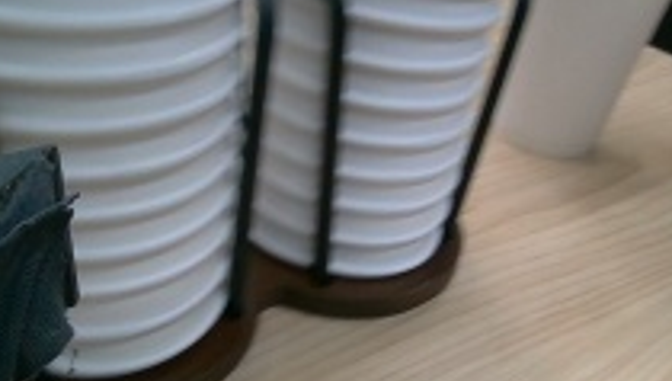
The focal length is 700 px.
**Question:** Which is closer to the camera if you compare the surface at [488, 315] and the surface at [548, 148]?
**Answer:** the surface at [488, 315]

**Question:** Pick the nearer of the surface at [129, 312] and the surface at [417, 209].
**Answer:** the surface at [129, 312]

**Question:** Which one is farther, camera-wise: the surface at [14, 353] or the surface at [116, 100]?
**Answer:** the surface at [116, 100]

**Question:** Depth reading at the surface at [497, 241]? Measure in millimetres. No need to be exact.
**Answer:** about 317 mm

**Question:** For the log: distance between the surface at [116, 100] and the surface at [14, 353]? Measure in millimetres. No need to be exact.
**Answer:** about 96 mm

